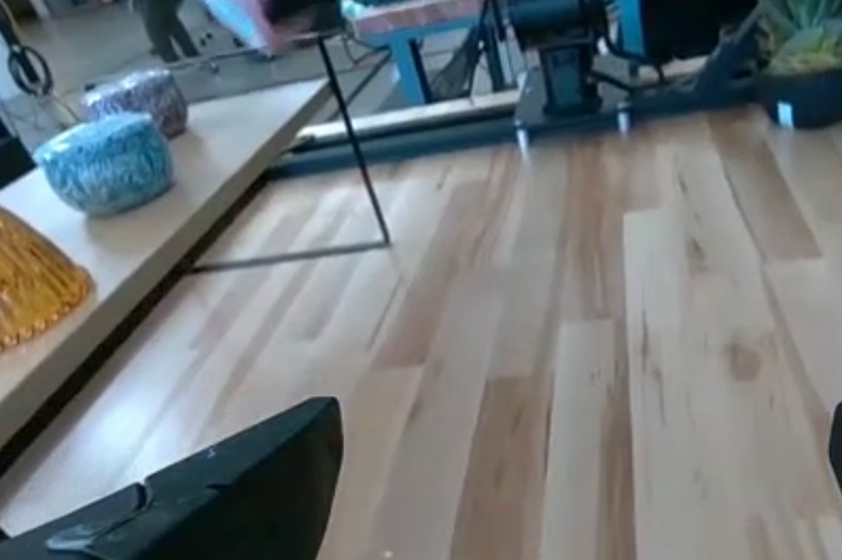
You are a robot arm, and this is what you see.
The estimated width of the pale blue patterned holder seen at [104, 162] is 61 mm.
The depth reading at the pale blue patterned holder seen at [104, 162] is 352 mm.
